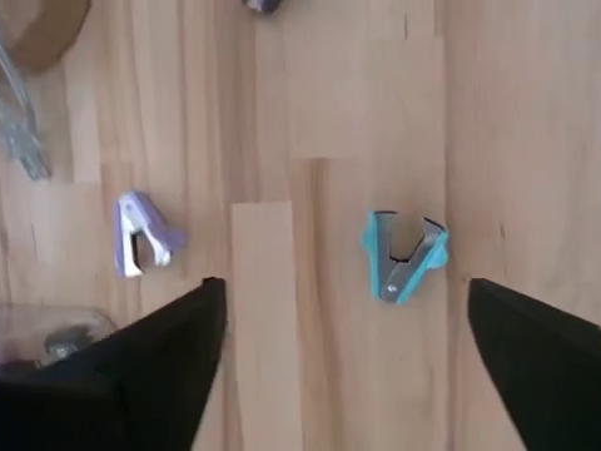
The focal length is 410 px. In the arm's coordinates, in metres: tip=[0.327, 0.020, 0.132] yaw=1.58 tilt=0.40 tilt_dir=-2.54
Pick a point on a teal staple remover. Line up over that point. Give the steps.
Teal staple remover: pixel (396, 273)
Spot straight below the gripper: (385, 259)
Gap right in the image ≈ 0.006 m
Gap up in the image ≈ -0.008 m
Image right, in the arm's axes = (cos(yaw), sin(yaw)) = (cos(1.58), sin(1.58)) = (-0.009, 1.000)
Image up, in the arm's axes = (-sin(yaw), cos(yaw)) = (-1.000, -0.009)
Move = gap right × image right + gap up × image up = 0.006 × (-0.009, 1.000) + (-0.008) × (-1.000, -0.009) = (0.008, 0.006) m
Target = tip + move = (0.327, 0.020) + (0.008, 0.006) = (0.335, 0.026) m
Length of the move = √(0.008² + 0.006²) = 0.010 m
Lined up already (within 0.02 m)? 0.010 < 0.02, so yes
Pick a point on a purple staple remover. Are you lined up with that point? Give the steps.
Purple staple remover: pixel (138, 218)
Spot straight below the gripper: (385, 259)
Gap right in the image ≈ -0.159 m
Gap up in the image ≈ 0.024 m
Image right, in the arm's axes = (cos(yaw), sin(yaw)) = (cos(1.58), sin(1.58)) = (-0.009, 1.000)
Image up, in the arm's axes = (-sin(yaw), cos(yaw)) = (-1.000, -0.009)
Move = gap right × image right + gap up × image up = -0.159 × (-0.009, 1.000) + 0.024 × (-1.000, -0.009) = (-0.023, -0.159) m
Target = tip + move = (0.327, 0.020) + (-0.023, -0.159) = (0.304, -0.139) m
Length of the move = √((-0.023)² + (-0.159)²) = 0.161 m
Lined up (within 0.02 m)? 0.161 ≥ 0.02, so no
